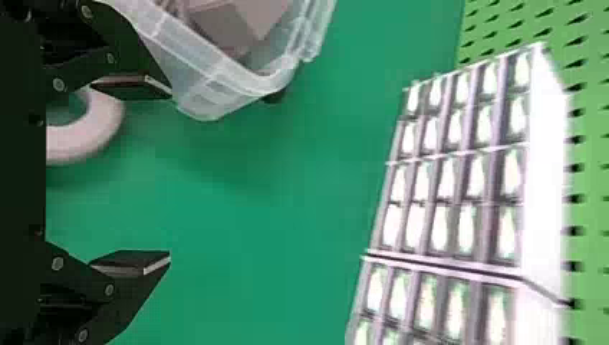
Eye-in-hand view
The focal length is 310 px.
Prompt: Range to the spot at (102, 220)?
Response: ~29.3 cm

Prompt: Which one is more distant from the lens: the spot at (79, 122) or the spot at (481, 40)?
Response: the spot at (481, 40)

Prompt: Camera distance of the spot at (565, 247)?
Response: ~43.3 cm

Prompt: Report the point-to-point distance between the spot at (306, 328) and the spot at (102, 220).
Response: ~28.8 cm

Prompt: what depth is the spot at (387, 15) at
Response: ~59.7 cm

